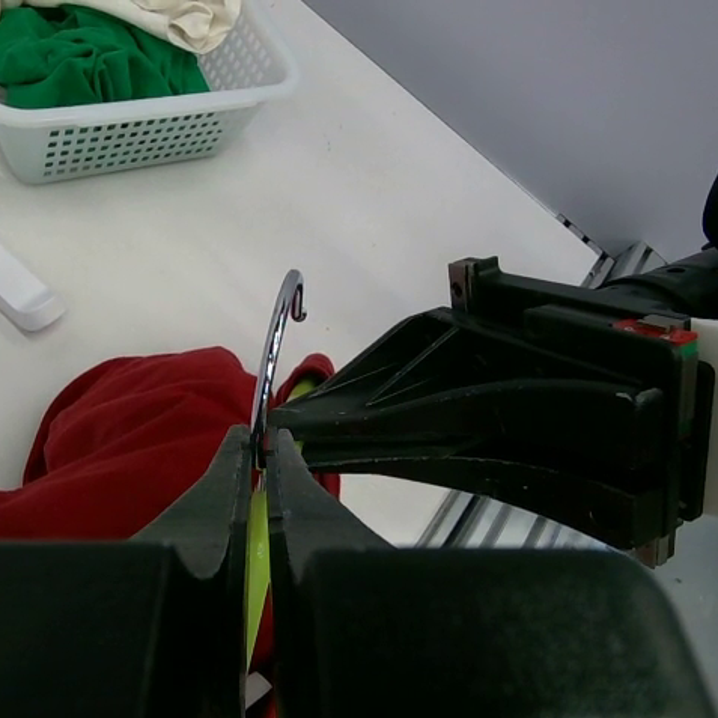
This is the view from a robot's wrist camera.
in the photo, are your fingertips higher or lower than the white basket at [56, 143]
lower

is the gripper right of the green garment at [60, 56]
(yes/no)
yes

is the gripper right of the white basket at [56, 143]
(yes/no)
yes

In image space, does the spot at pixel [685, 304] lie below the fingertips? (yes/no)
no

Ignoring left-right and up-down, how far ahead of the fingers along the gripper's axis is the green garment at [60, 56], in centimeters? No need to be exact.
35

